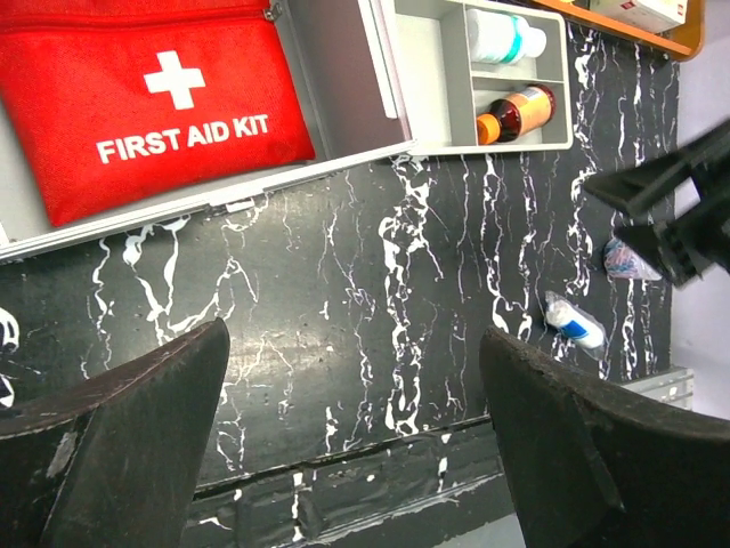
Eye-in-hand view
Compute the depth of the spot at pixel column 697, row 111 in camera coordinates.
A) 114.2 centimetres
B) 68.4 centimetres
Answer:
B
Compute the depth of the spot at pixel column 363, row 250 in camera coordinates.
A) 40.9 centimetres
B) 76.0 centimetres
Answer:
A
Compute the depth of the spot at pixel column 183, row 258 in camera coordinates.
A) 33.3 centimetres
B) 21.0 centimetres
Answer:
A
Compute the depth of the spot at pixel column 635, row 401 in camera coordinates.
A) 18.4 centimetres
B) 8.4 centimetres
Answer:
B
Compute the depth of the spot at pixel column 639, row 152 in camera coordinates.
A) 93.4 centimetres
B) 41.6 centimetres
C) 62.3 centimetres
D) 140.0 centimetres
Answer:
C
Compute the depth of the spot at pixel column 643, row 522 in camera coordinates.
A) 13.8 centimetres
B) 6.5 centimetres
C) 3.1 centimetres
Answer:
B
